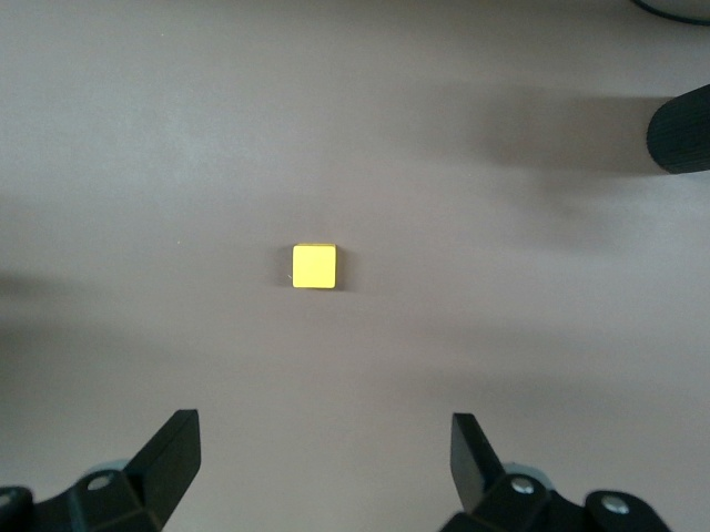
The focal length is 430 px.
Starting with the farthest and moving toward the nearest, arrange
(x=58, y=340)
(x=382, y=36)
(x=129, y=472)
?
1. (x=58, y=340)
2. (x=382, y=36)
3. (x=129, y=472)

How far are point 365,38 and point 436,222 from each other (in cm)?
24.2

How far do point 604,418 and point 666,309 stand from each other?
0.544 ft

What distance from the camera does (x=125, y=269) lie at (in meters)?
0.55

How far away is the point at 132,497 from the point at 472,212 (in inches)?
19.62

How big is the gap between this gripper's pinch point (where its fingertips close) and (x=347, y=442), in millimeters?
451

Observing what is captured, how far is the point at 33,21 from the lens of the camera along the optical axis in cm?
51.9

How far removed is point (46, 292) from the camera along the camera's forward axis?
1.826ft

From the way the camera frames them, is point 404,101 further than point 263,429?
No

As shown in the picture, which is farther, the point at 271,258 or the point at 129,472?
the point at 271,258

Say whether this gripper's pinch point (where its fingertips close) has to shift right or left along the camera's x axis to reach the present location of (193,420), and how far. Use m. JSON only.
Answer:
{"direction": "left", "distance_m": 0.044}

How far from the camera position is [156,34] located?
0.52 meters

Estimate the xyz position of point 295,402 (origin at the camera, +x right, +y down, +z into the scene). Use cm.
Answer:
(-8.3, 18.1, 57.3)

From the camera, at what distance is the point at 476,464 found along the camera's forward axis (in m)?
0.12

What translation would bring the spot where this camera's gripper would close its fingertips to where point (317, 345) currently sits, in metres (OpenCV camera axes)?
(-0.042, 0.042, 0.400)

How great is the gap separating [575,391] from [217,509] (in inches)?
20.23

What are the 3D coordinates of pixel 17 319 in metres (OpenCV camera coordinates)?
(-0.449, 0.069, 0.561)

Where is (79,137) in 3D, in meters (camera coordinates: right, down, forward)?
(-0.350, -0.163, 0.534)

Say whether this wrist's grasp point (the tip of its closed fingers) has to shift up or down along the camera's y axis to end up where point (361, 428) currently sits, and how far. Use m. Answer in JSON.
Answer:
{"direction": "down", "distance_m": 0.157}

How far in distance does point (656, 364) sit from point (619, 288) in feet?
0.38

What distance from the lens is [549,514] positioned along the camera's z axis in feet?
0.33

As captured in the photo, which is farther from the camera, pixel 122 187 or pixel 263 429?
pixel 263 429

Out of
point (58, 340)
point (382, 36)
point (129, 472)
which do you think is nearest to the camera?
point (129, 472)

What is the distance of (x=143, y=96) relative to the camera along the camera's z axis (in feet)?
1.74

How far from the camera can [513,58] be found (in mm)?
523

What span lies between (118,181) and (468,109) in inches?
17.71

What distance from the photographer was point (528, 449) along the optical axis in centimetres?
57.9
